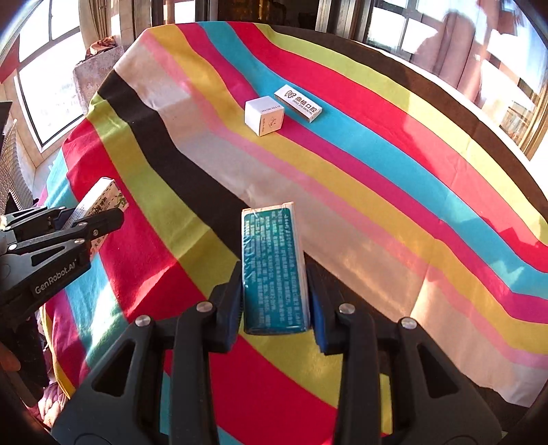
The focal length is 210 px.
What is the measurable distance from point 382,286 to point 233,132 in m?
0.241

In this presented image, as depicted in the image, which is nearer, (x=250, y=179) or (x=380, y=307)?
(x=380, y=307)

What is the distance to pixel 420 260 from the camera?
0.531 feet

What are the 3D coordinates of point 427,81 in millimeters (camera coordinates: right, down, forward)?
(247, -222, 224)

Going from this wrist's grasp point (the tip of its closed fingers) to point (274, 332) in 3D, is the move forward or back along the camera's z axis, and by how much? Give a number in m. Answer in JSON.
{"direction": "back", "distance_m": 0.046}

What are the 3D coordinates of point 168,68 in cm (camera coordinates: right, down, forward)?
(-16.6, -22.7, 23.4)

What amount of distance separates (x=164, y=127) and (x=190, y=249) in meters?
0.184

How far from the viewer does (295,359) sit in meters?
0.109

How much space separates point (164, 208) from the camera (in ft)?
0.554

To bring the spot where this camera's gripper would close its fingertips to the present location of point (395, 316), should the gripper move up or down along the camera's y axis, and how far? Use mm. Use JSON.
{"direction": "down", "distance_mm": 40}

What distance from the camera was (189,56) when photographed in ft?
0.776

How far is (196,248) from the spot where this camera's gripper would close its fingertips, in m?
0.066

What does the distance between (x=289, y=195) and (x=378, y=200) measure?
0.314 feet

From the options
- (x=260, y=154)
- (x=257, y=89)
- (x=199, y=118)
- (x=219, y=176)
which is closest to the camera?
(x=219, y=176)

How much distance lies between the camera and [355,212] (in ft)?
0.623

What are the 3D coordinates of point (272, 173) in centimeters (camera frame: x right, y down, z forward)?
(-0.5, -4.3, 20.9)

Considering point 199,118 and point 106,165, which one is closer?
point 106,165

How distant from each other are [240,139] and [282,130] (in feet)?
0.196

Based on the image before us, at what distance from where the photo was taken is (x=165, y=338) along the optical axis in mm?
61

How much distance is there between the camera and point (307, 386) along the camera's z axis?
98 mm

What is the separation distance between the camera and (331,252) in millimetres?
160

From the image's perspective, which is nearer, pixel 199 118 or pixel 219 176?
pixel 219 176

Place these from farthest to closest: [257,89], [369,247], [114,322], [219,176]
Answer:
[257,89] → [219,176] → [369,247] → [114,322]

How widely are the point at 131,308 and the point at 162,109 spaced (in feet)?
0.795

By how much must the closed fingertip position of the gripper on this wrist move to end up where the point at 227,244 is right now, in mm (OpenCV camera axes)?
(-38, -15, 26)

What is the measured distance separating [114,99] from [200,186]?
8.87 inches

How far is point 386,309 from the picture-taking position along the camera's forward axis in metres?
0.133
